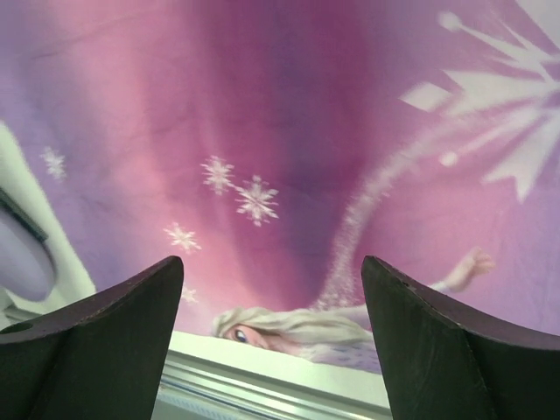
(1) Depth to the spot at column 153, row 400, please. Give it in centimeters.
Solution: Roughly 11 cm.
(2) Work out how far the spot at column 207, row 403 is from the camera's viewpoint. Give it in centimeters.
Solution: It's 56 cm away.
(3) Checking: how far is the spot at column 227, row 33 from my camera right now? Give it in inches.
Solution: 9 in or so.
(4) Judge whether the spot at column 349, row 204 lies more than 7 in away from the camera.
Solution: yes
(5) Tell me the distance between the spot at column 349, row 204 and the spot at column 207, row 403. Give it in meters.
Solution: Approximately 0.47 m.
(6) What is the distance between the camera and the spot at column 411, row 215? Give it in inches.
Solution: About 10 in.
